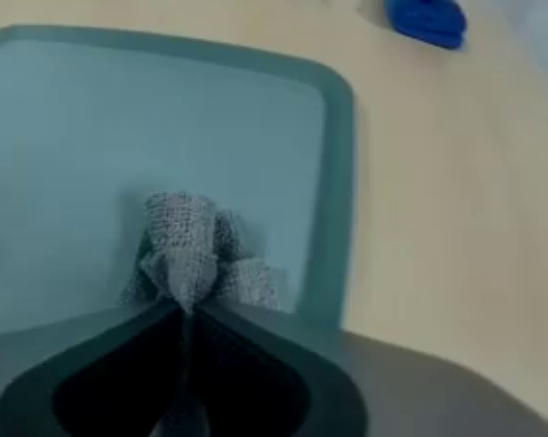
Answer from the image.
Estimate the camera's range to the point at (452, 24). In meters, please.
Roughly 0.242 meters.
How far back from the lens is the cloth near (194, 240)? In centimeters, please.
Roughly 11.4 centimeters.
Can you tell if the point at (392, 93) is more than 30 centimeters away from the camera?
No.
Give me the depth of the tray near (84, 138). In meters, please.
Roughly 0.142 meters.
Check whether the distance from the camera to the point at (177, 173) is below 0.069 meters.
No.
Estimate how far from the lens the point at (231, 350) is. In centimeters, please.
Roughly 8.5 centimeters.
